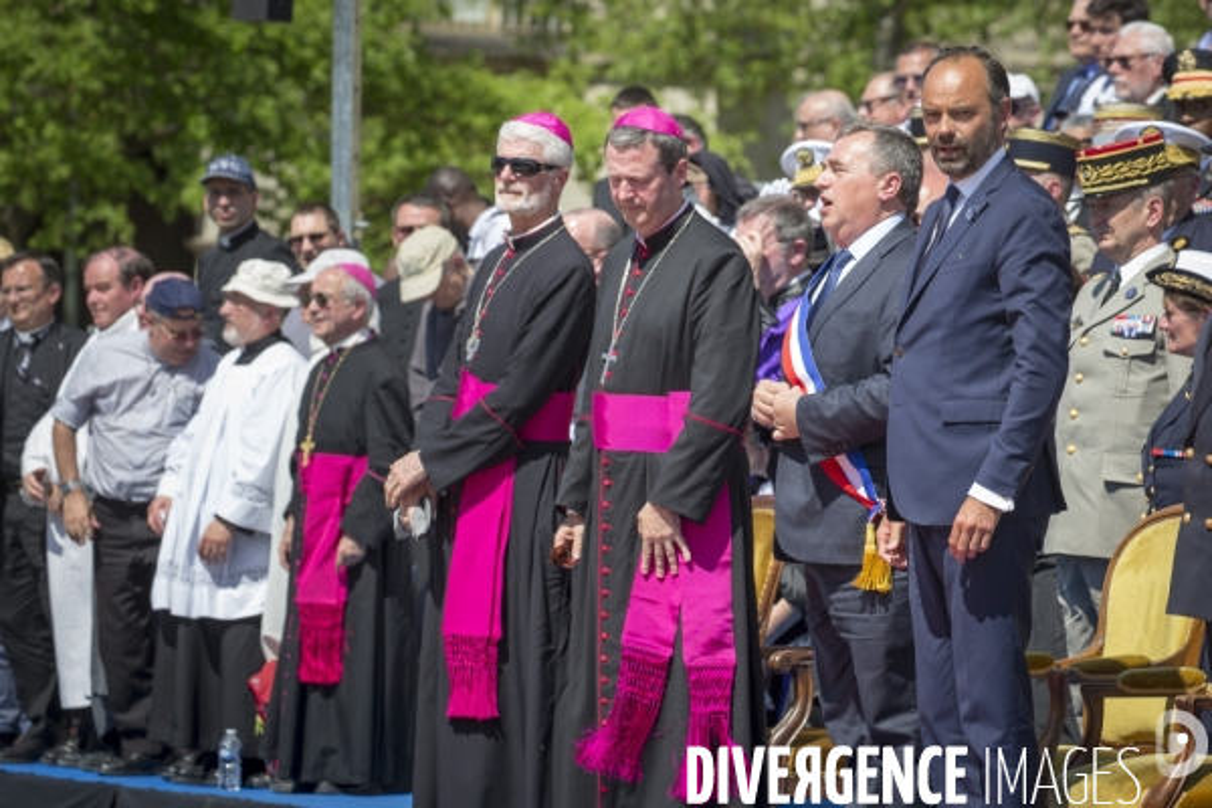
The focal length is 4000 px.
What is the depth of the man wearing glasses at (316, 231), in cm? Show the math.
Opposite edges: (287, 244), (338, 217)
True span ≈ 27.6 cm
Span in pixels = √((338 − 287)² + (244 − 217)²) = 58 px
Distance = focal length × true span ÷ span in pixels = 4000 × 27.6 ÷ 58 = 1903.4 cm
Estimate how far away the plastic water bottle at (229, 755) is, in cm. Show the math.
Opposite edges: (229, 728), (229, 791)
True span ≈ 24.8 cm
Span in pixels = 791 − 728 = 63 px
Distance = focal length × true span ÷ span in pixels = 4000 × 24.8 ÷ 63 = 1574.6 cm
